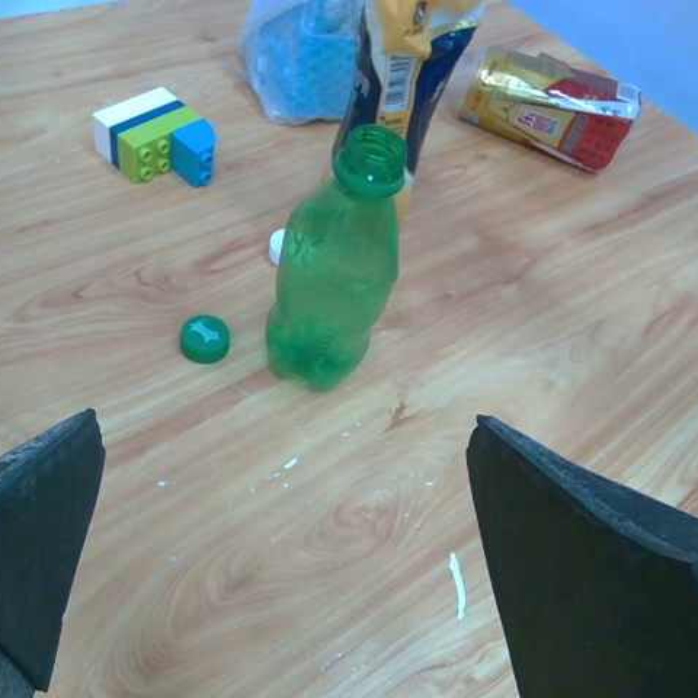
### Which vertical line of a 3x3 composition grid lies farther from the green cap seen at column 205, row 330: left or right?
right

### A point one quarter of the way from the green bottle seen at column 338, row 268 toward the green cap seen at column 205, row 330 lies on which side of the green bottle seen at column 338, row 268, right or left?
left

